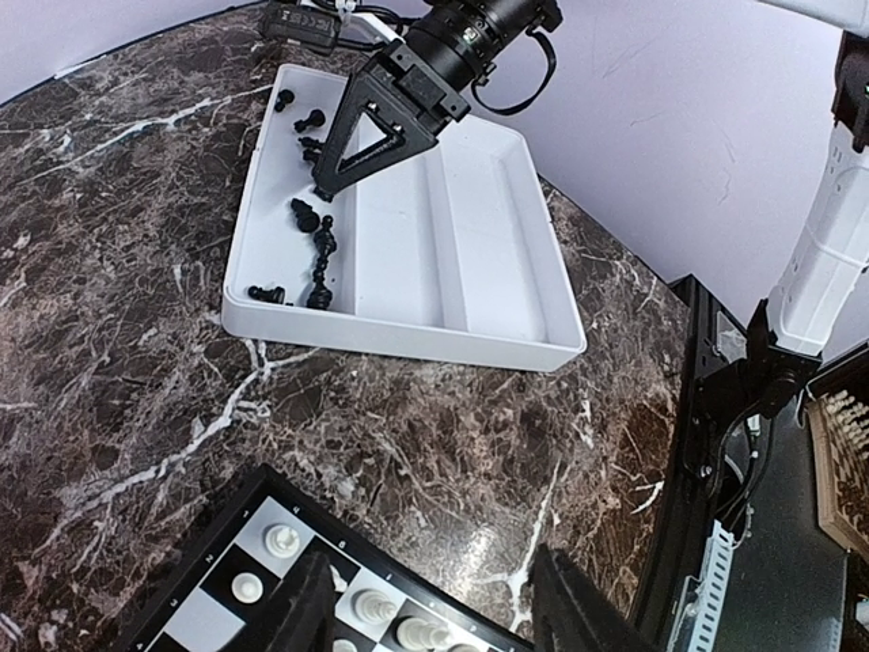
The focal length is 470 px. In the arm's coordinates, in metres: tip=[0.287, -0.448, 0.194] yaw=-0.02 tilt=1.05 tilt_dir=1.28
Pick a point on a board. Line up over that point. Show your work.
Board: at (197, 614)
Where the gripper would land: (302, 582)
Error right in the image ≈ -0.057 m
Error up in the image ≈ -0.024 m
Image right, in the arm's axes = (cos(yaw), sin(yaw)) = (cos(-0.02), sin(-0.02)) = (1.000, -0.020)
Image up, in the arm's axes = (-sin(yaw), cos(yaw)) = (0.020, 1.000)
Move = error right × image right + error up × image up = -0.057 × (1.000, -0.020) + (-0.024) × (0.020, 1.000) = (-0.057, -0.023) m
Target = tip + move = (0.287, -0.448) + (-0.057, -0.023) = (0.230, -0.471) m
Distance to move = √((-0.057)² + (-0.023)²) = 0.061 m
Already lined up (within 0.02 m)? 0.061 ≥ 0.02, so no
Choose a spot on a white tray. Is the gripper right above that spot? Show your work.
White tray: at (448, 272)
Where the gripper would land: (302, 582)
Error right in the image ≈ 0.087 m
Error up in the image ≈ 0.230 m
Image right, in the arm's axes = (cos(yaw), sin(yaw)) = (cos(-0.02), sin(-0.02)) = (1.000, -0.020)
Image up, in the arm's axes = (-sin(yaw), cos(yaw)) = (0.020, 1.000)
Move = error right × image right + error up × image up = 0.087 × (1.000, -0.020) + 0.230 × (0.020, 1.000) = (0.092, 0.228) m
Target = tip + move = (0.287, -0.448) + (0.092, 0.228) = (0.379, -0.220) m
Distance to move = √(0.092² + 0.228²) = 0.246 m
Lined up (within 0.02 m)? 0.246 ≥ 0.02, so no
